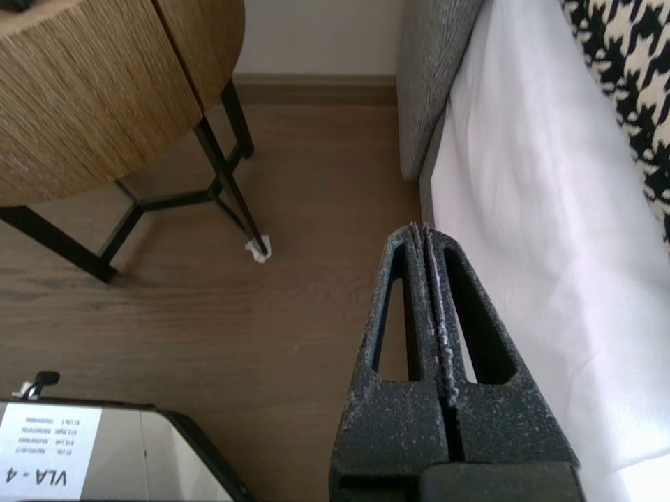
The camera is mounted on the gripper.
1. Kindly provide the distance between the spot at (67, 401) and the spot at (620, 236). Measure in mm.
609 mm.
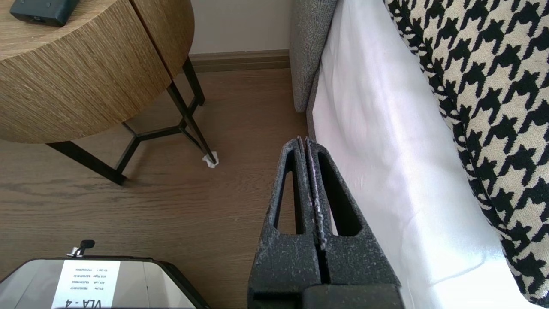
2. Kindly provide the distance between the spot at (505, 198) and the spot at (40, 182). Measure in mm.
1054 mm.
